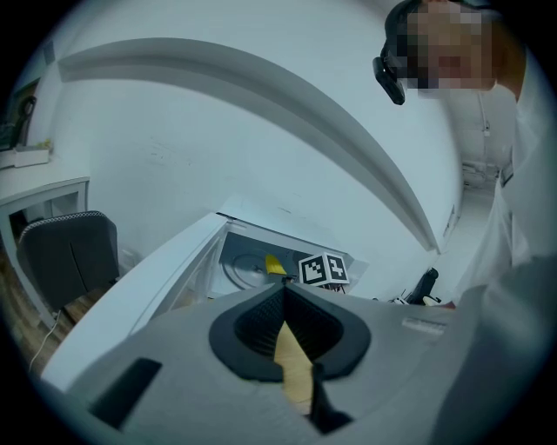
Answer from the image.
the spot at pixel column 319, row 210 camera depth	70.5 cm
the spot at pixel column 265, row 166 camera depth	56.8 cm
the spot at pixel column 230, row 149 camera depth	50.8 cm
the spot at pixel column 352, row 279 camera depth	35.0 cm
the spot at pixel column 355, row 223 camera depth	80.3 cm
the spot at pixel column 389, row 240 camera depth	97.7 cm
